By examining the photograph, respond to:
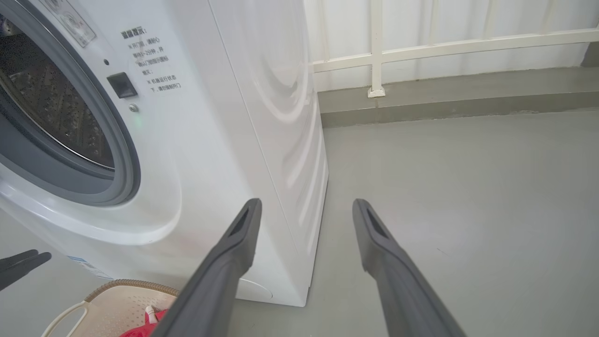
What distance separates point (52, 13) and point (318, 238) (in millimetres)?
579

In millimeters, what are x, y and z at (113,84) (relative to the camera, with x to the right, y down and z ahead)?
(-177, -99, 211)

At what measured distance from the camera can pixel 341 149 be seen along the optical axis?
90.7 cm

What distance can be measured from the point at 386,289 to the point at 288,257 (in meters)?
0.308

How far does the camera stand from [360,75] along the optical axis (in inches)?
42.89

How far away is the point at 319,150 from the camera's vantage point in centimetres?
63.6

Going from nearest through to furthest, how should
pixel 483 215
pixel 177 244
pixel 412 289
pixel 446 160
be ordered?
1. pixel 412 289
2. pixel 177 244
3. pixel 483 215
4. pixel 446 160

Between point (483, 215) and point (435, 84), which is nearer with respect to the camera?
point (483, 215)

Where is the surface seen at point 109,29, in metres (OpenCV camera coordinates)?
(-0.140, -0.117, 0.160)

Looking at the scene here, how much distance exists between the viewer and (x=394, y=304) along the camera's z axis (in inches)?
2.55

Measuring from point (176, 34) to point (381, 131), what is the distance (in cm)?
90.7

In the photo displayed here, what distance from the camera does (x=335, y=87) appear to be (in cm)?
116.3

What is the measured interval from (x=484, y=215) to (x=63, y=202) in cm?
90.1

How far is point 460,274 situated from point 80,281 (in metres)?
1.016

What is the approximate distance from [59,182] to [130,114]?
0.281 meters

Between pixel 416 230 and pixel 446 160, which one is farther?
pixel 446 160

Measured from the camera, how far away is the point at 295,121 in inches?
16.24

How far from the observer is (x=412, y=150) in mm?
814

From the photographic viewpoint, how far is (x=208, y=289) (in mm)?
64

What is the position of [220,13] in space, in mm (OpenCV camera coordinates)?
(-70, -153, 196)

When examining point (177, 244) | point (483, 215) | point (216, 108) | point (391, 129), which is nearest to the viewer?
point (216, 108)

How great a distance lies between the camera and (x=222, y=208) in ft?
0.916

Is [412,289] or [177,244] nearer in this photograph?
[412,289]
